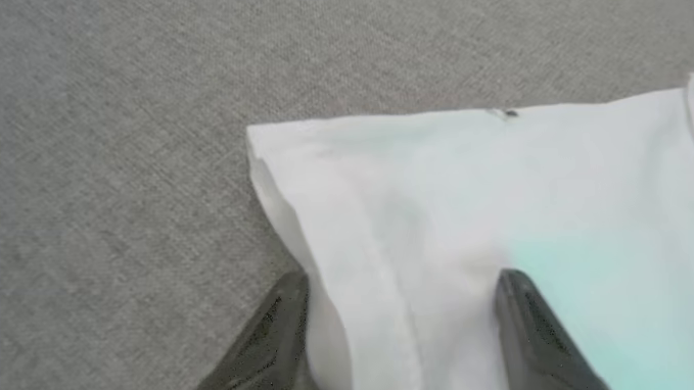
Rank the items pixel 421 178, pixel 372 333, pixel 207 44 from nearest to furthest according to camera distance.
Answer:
pixel 372 333, pixel 421 178, pixel 207 44

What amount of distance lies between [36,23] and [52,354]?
0.096 metres

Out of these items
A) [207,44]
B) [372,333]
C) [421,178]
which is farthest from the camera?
[207,44]

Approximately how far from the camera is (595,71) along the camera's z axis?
0.152 m

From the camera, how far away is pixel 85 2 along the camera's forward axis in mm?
152

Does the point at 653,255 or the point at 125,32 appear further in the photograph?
the point at 125,32

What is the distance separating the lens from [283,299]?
94mm

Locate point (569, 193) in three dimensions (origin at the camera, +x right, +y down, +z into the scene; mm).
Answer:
(54, 0, 118)

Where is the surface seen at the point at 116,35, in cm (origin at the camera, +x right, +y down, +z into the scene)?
(-6.1, -4.2, 14.3)

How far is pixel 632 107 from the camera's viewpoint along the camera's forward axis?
0.441ft

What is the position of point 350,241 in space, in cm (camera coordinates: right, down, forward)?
(0.1, 1.0, 10.3)

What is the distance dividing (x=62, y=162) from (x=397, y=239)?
7.5 cm

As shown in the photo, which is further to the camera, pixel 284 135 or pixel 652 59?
pixel 652 59

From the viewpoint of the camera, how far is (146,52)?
13.9 cm

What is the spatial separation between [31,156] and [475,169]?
10.1cm

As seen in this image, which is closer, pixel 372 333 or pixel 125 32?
pixel 372 333

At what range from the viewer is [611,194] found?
4.59 inches

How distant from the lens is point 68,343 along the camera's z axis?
9.3cm

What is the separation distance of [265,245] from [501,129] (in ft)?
0.217

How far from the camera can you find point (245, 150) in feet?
0.396

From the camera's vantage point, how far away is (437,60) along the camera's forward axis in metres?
0.148

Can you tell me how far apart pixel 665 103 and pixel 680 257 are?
5.0cm

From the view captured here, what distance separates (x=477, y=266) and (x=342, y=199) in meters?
0.032
